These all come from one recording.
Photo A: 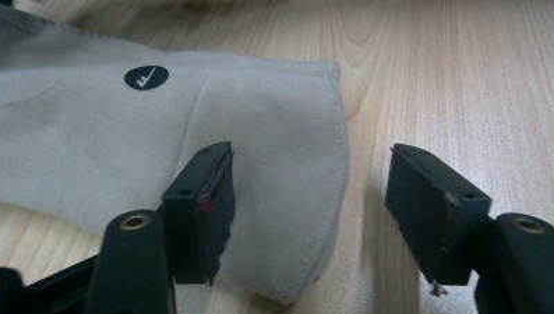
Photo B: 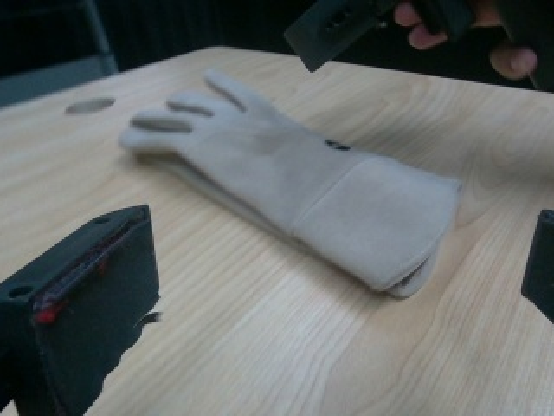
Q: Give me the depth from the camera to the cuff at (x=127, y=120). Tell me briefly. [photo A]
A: The cuff at (x=127, y=120) sits 13.0 cm from the camera.
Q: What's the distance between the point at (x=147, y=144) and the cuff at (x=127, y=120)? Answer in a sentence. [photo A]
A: Going straight from the point at (x=147, y=144) to the cuff at (x=127, y=120) covers 2.4 cm.
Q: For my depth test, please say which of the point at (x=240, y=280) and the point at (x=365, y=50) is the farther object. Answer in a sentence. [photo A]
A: Of the point at (x=240, y=280) and the point at (x=365, y=50), the one farther from the camera is the point at (x=365, y=50).
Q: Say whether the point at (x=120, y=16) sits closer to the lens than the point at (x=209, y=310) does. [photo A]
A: no
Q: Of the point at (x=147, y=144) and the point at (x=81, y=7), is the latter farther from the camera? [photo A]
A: yes
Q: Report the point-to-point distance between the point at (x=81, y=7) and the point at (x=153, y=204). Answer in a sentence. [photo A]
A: The straight-line distance between the point at (x=81, y=7) and the point at (x=153, y=204) is 17.6 cm.
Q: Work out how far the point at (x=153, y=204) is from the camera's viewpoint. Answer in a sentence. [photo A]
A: Relative to the camera, the point at (x=153, y=204) sits at a depth of 10.5 cm.
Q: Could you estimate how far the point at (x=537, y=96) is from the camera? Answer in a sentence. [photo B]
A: The estimated depth of the point at (x=537, y=96) from the camera is 32.9 cm.
